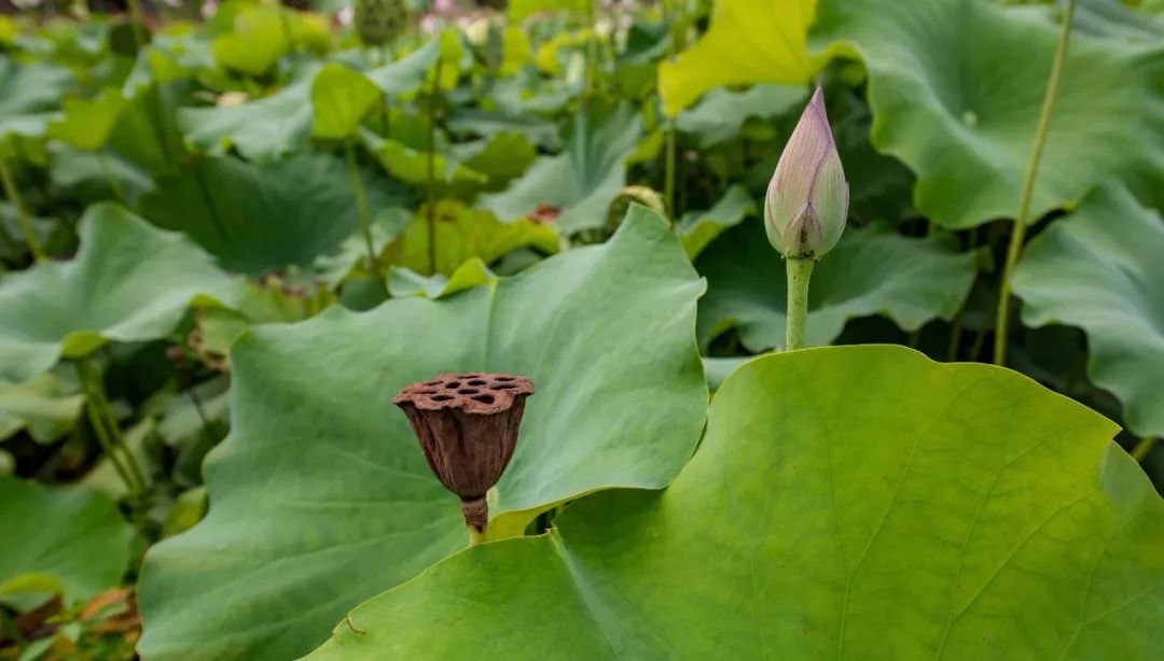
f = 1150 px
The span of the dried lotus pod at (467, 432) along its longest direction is 0.10 meters.
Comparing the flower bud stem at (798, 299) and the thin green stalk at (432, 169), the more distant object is the thin green stalk.
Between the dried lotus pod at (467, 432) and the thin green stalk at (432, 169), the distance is 1.01 meters.
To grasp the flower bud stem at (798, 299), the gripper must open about 0.01 meters.
